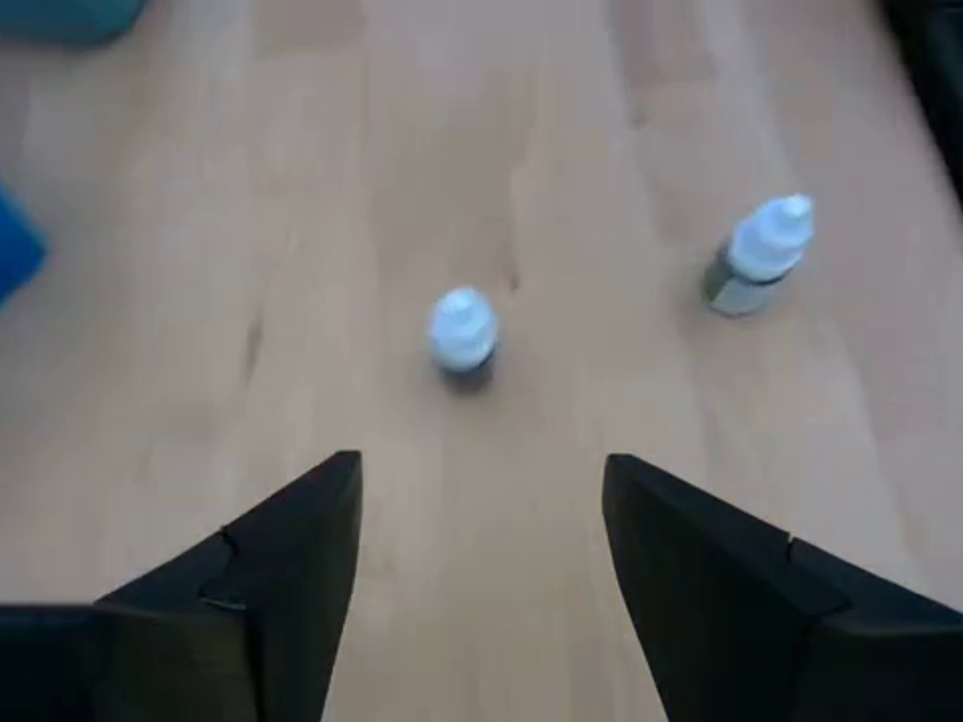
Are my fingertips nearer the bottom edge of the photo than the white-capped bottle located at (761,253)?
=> Yes.
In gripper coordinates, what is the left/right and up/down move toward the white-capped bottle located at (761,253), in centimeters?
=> In the gripper's own frame, pointing the fingers straight at the white-capped bottle located at (761,253) calls for a shift of 8.0 cm right and 2.5 cm up.
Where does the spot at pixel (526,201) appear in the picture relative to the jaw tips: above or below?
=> The spot at pixel (526,201) appears above the jaw tips in the picture.
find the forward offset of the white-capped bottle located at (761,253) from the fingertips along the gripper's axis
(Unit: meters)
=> Projected onto the approach axis, the distance from the fingertips to the white-capped bottle located at (761,253) comes to 0.076 m.
